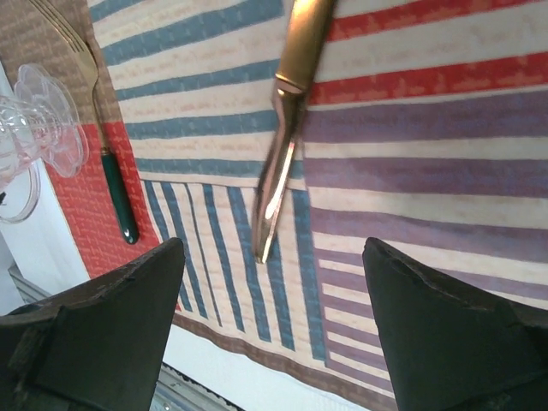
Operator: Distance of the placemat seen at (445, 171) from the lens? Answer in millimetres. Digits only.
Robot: 139
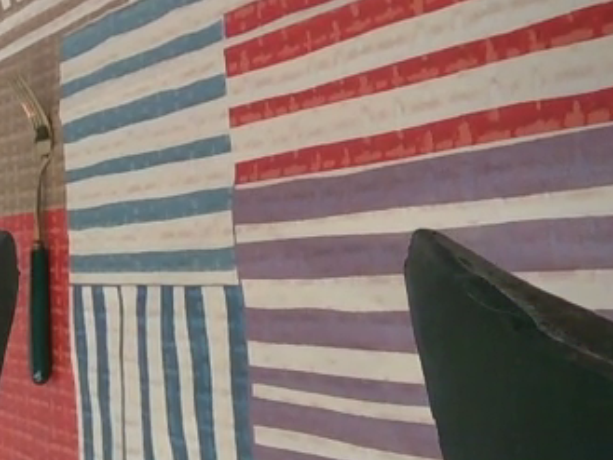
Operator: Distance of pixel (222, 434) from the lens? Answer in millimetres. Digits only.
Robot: 338
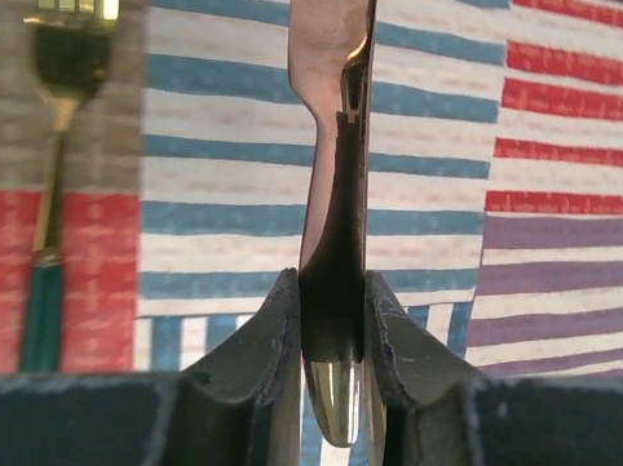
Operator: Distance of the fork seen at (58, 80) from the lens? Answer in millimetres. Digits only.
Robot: 169
